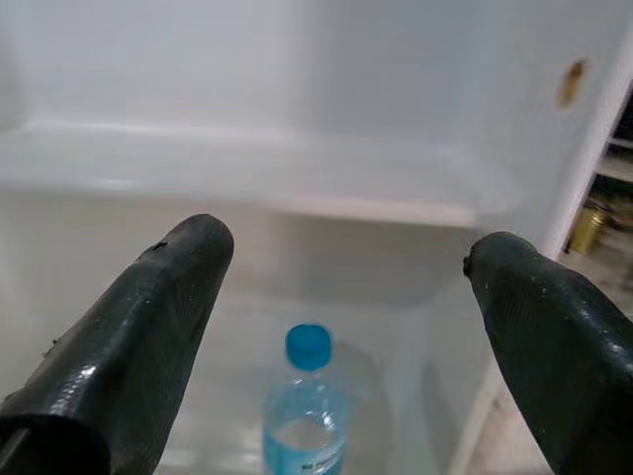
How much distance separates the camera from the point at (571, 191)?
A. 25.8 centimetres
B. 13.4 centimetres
B
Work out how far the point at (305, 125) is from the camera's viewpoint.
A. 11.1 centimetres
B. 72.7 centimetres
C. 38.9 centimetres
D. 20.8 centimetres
D
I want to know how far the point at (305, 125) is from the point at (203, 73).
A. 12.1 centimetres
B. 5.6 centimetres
B
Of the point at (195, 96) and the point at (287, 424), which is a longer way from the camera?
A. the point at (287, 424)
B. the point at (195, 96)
A
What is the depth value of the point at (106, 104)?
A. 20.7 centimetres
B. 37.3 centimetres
A
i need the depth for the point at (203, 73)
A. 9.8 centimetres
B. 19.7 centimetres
B
